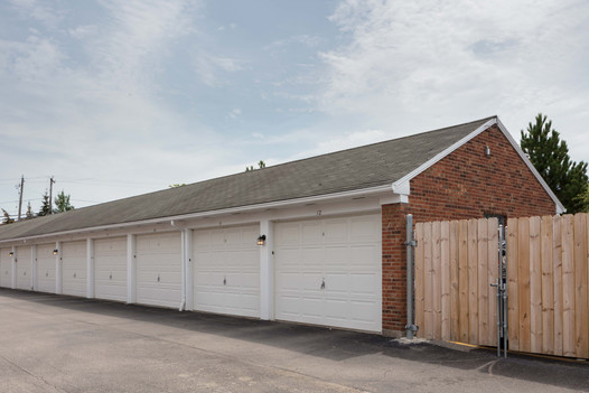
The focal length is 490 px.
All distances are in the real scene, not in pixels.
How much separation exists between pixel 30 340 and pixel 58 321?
307 centimetres

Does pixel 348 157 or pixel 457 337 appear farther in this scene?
pixel 348 157

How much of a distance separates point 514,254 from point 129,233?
13.7m

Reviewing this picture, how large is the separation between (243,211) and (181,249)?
12.5 feet

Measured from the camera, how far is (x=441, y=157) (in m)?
10.8

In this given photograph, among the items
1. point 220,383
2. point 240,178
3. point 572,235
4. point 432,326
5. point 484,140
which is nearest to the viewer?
point 220,383

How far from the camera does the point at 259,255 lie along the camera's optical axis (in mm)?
12605

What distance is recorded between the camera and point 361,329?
10.1 meters

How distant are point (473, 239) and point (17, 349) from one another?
8154 millimetres

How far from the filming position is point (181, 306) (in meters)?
14.8

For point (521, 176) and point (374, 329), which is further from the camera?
point (521, 176)

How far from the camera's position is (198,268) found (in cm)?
1466

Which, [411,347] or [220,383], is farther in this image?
[411,347]

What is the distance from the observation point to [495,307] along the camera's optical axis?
8.03 m

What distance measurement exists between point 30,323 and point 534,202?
1385 centimetres

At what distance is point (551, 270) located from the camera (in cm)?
742

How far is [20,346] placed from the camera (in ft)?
28.8

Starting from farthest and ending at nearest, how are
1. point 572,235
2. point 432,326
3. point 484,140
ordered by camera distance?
point 484,140 → point 432,326 → point 572,235

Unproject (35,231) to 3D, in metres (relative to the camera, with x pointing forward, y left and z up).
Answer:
(26.24, 14.15, -1.89)

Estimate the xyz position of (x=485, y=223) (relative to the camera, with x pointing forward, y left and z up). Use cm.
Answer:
(825, -315, -45)

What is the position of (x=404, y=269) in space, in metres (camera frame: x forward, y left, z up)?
(9.36, -2.08, -1.38)

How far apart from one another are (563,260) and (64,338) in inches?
356

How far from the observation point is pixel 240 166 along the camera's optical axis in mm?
45998
